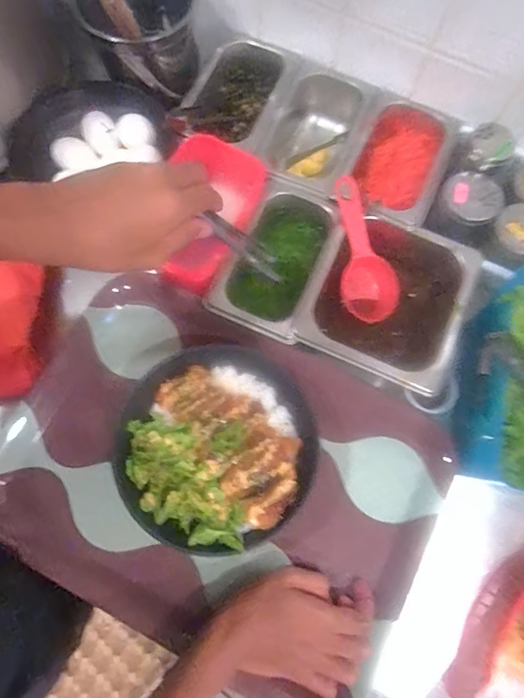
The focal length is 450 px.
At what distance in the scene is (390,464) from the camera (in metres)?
0.474

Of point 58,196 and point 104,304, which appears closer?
point 58,196

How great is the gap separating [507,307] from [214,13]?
48.1 cm

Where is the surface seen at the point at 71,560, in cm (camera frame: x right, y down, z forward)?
(-18.9, 21.0, 44.8)

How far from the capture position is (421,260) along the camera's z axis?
513 mm

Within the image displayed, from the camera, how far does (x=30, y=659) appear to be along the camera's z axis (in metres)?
0.418

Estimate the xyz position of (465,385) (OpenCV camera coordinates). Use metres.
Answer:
(0.217, 0.039, 0.481)

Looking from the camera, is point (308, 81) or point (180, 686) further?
point (308, 81)

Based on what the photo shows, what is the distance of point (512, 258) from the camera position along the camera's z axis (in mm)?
485

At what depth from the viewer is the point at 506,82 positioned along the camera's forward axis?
48.4 centimetres

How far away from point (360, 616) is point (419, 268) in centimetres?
36.2

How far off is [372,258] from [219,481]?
290 millimetres

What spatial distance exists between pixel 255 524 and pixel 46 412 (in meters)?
0.259

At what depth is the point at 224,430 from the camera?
1.374 feet

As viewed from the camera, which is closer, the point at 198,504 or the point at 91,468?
the point at 198,504

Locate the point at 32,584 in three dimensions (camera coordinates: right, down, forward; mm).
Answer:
(-224, 230, 442)

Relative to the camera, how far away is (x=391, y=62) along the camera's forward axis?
50.9cm

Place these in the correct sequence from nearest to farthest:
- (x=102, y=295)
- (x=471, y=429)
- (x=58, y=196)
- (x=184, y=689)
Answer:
(x=58, y=196) < (x=184, y=689) < (x=471, y=429) < (x=102, y=295)

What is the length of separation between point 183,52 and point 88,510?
51.9 centimetres

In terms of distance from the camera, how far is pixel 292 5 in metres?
0.516

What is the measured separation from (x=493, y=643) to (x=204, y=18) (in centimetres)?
75.0

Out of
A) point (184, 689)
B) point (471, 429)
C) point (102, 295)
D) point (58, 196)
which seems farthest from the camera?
point (102, 295)

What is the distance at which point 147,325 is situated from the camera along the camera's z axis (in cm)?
50.5
